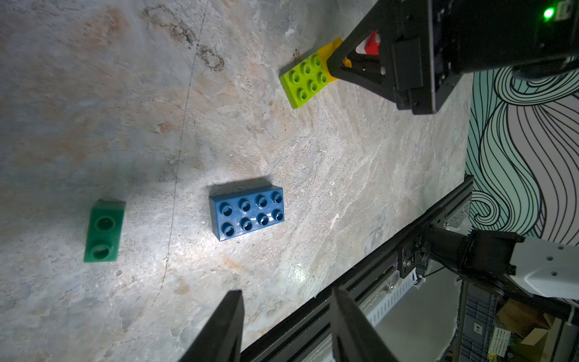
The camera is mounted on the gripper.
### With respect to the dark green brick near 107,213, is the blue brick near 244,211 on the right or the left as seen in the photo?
right

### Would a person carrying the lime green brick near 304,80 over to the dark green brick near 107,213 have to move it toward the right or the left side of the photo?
left

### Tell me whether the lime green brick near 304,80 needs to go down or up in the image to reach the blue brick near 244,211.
down

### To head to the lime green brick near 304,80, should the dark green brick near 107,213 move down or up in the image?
up

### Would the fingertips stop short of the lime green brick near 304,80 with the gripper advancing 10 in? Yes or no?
no

